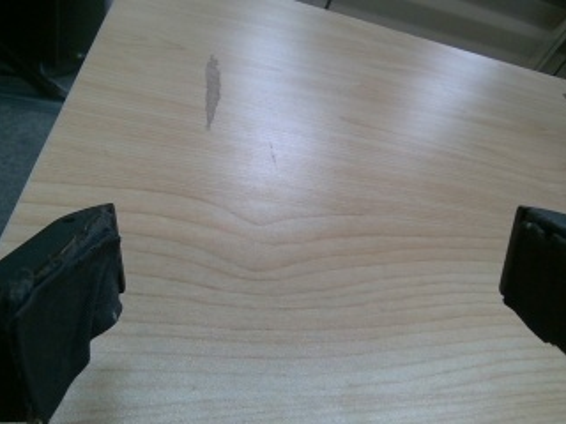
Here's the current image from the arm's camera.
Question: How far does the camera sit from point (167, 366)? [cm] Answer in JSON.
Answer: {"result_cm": 11.5}

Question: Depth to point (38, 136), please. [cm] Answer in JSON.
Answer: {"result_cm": 107.2}

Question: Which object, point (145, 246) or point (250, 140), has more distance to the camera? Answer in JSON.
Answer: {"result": "point (250, 140)"}

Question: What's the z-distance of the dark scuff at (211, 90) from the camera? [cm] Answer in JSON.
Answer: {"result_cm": 23.7}

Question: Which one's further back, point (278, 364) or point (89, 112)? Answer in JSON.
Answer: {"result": "point (89, 112)"}

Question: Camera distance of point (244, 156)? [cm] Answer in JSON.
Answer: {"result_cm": 20.0}

